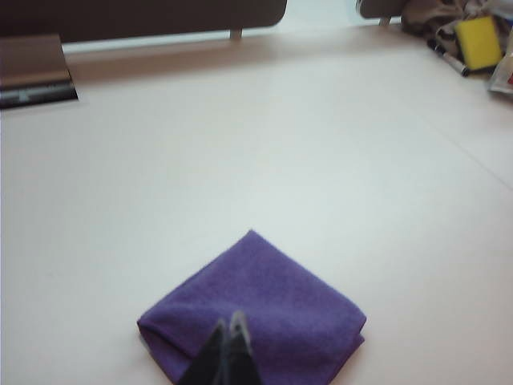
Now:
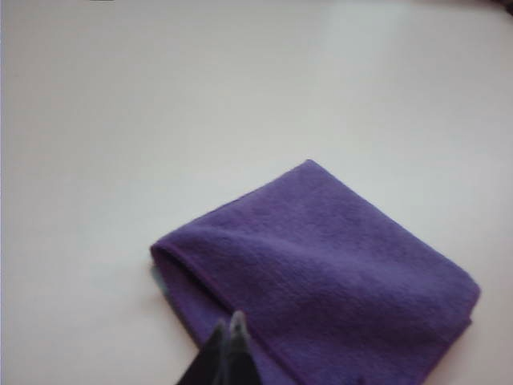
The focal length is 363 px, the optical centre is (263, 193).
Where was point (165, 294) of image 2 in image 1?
[149, 353]
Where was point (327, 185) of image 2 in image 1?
[262, 251]
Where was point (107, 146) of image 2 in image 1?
[98, 241]
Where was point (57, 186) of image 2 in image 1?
[66, 281]
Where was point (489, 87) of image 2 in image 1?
[400, 133]
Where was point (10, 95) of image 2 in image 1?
[18, 209]
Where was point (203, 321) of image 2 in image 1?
[178, 369]
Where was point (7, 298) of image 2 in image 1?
[45, 371]
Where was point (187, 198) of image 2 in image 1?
[161, 275]
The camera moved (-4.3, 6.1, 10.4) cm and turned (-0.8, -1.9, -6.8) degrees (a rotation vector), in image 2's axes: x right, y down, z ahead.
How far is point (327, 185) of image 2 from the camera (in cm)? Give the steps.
Match in image 1: (262, 251)
Lens distortion: small
With the camera's turn undone = (262, 251) rotated by (0.8, 1.9, 6.8) degrees = (267, 246)
Disparity in y = 246 - 185 = 61 px
Pixels from centre = 246 - 193 = 53 px
Depth = (focal length * move down - pixels from centre * move ahead) / disparity = (363 * 6.1 - 53 * 10.4) / 61 = (2214.3 - 551.2) / 61 = 1663.1 / 61 = 27.3 cm
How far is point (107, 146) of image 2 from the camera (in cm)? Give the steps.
Match in image 1: (98, 241)
Lens distortion: small
With the camera's turn undone = (98, 241) rotated by (0.8, 1.9, 6.8) degrees = (108, 216)
Disparity in y = 216 - 146 = 70 px
Pixels from centre = 216 - 193 = 23 px
Depth = (focal length * move down - pixels from centre * move ahead) / disparity = (363 * 6.1 - 23 * 10.4) / 70 = (2214.3 - 239.2) / 70 = 1975.1 / 70 = 28.2 cm
